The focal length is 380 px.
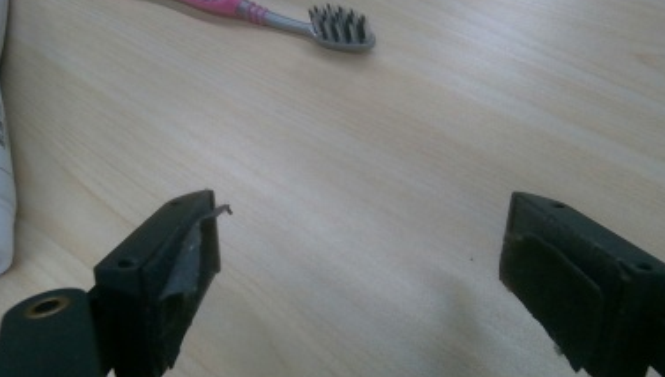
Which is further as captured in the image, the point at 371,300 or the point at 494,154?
the point at 494,154

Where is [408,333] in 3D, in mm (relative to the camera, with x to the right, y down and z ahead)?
(24, 45, 120)

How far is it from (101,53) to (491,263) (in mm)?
197

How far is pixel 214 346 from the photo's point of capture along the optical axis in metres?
0.119

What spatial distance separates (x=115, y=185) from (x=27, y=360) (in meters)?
0.110

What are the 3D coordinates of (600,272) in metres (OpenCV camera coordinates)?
(0.047, 0.015, 0.068)

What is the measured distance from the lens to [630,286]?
63 mm

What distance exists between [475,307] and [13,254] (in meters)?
0.154

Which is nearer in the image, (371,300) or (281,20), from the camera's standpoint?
(371,300)

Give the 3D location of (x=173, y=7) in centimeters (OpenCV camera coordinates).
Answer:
(-8.4, -9.5, 19.8)

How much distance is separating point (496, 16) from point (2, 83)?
0.240 metres

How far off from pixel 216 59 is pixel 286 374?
0.460ft

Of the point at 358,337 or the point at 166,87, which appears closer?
the point at 358,337

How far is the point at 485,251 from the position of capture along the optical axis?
0.436 ft

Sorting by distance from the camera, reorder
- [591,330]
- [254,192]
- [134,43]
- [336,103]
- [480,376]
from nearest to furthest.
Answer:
[591,330]
[480,376]
[254,192]
[336,103]
[134,43]

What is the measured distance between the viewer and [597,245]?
69 mm

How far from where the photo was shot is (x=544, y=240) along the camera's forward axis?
0.268 feet

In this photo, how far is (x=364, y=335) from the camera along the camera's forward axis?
0.120 meters

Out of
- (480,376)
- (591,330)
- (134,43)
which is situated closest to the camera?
(591,330)

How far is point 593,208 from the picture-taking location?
0.459 feet

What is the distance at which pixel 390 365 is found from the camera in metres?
0.116

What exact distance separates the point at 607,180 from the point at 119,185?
0.187 m

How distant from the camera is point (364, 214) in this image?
14.0 cm
